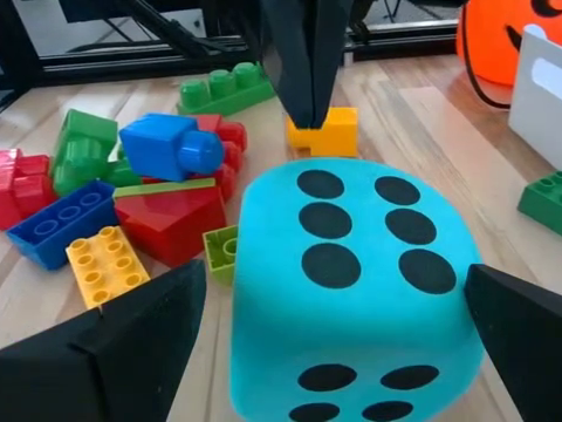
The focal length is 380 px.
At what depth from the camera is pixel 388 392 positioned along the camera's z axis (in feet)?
0.365

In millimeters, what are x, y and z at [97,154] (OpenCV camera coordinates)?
(-124, -39, 267)

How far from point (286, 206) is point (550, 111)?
0.852 ft

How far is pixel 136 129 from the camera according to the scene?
0.240 m

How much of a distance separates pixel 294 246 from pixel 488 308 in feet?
0.176

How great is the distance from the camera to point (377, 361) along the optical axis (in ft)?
0.330

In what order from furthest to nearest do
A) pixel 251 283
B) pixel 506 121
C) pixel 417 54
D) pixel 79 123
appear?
pixel 417 54, pixel 506 121, pixel 79 123, pixel 251 283

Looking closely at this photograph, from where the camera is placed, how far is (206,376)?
0.177m

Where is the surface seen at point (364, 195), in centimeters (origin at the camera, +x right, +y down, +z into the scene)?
(2.9, -0.5, 13.1)

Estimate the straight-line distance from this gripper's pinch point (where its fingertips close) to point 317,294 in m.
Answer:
0.011

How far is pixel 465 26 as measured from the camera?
39.6 cm

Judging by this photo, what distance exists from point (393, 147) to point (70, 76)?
426mm

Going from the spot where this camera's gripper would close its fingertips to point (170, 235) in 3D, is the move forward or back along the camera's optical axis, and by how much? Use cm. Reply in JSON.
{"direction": "forward", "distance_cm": 11.2}

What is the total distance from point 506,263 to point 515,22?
269mm

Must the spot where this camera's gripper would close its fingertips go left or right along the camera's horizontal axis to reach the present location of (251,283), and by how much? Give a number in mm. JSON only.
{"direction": "left", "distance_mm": 25}

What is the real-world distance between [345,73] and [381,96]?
0.270ft

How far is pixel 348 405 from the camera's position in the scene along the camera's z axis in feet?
0.378

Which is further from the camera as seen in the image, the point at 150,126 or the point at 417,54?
the point at 417,54

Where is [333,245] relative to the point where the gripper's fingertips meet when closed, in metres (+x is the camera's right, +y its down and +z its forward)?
(-0.001, -0.009, 0.003)

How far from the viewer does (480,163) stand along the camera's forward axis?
294mm

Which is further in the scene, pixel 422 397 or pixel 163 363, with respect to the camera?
pixel 422 397

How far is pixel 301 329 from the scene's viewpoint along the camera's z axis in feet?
0.319

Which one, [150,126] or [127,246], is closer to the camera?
[127,246]

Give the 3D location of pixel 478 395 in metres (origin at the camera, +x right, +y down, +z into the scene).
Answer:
(0.085, 0.079, 0.158)

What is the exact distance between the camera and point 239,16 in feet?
0.503

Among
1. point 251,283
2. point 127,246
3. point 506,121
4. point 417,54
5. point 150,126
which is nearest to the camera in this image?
point 251,283
